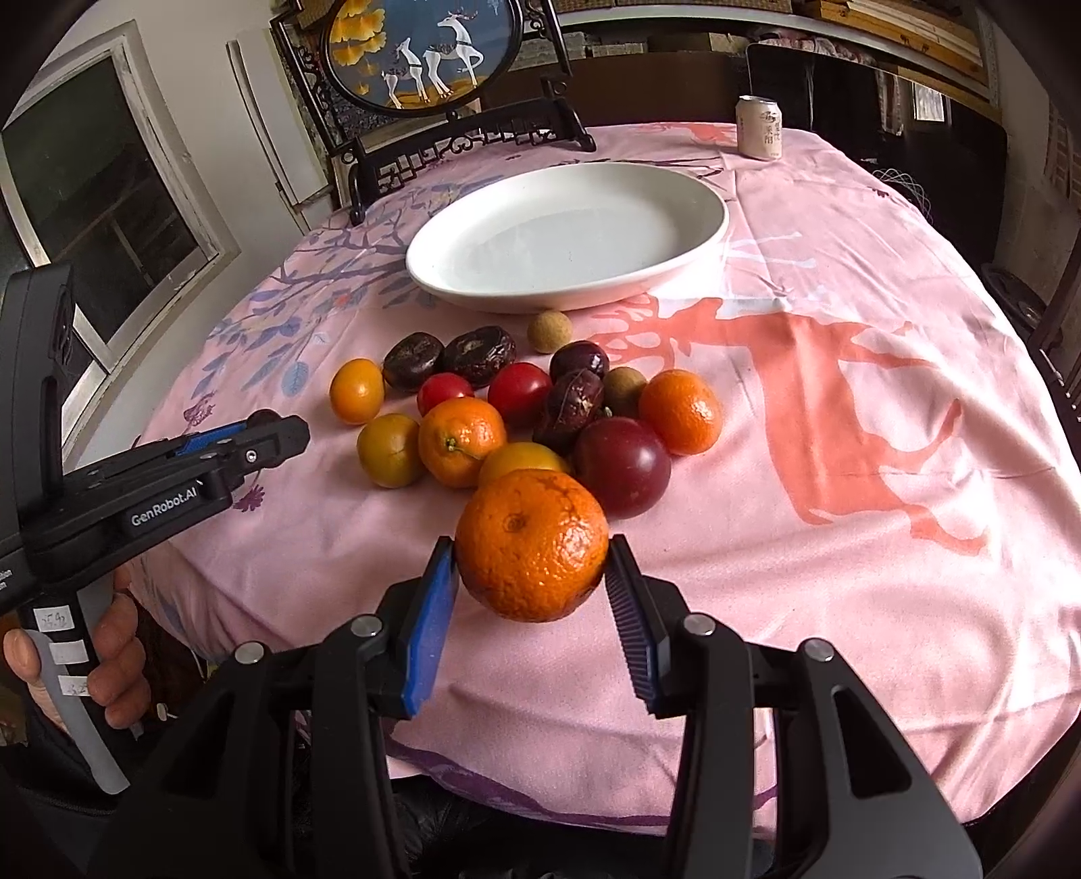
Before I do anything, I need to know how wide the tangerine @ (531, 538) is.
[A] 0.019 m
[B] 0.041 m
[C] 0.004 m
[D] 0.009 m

[B] 0.041 m

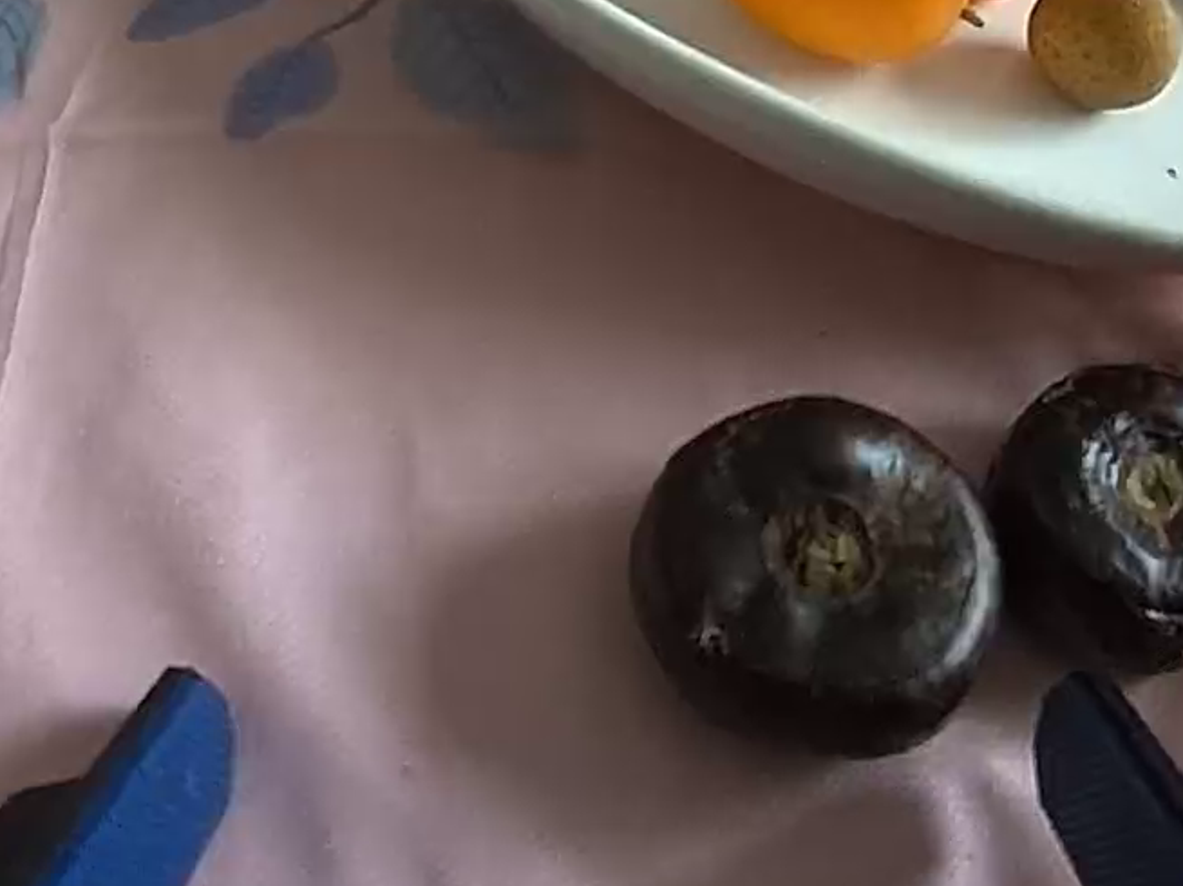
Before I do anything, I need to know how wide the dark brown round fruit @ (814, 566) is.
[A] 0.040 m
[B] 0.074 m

[A] 0.040 m

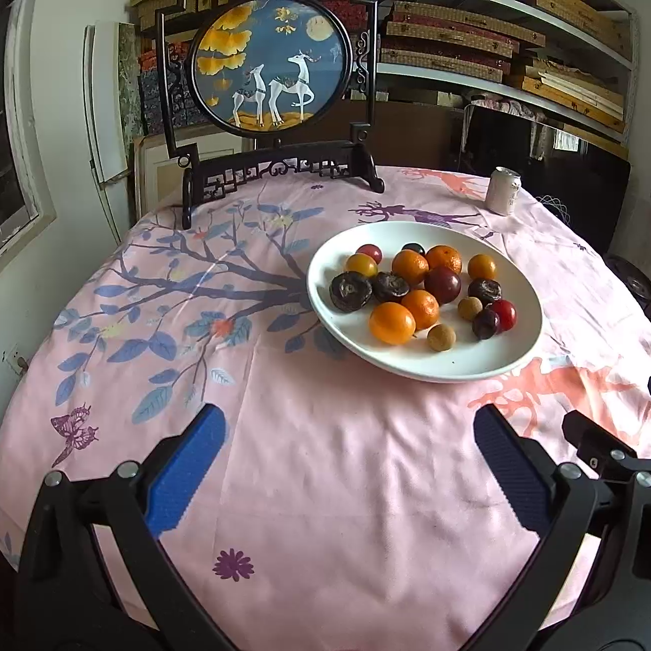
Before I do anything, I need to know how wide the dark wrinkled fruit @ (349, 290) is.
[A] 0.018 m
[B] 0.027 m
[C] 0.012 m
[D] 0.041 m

[D] 0.041 m

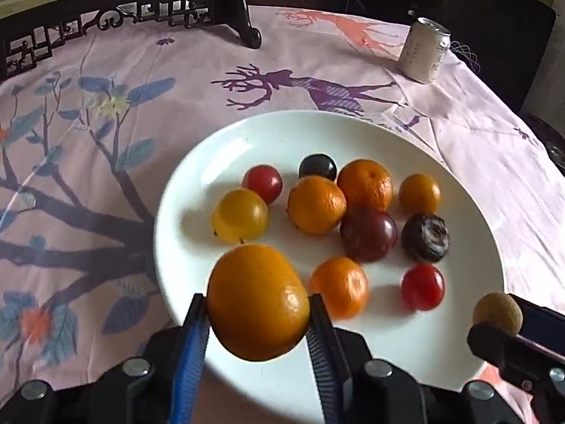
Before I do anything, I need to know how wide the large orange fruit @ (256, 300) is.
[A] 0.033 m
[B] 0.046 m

[A] 0.033 m

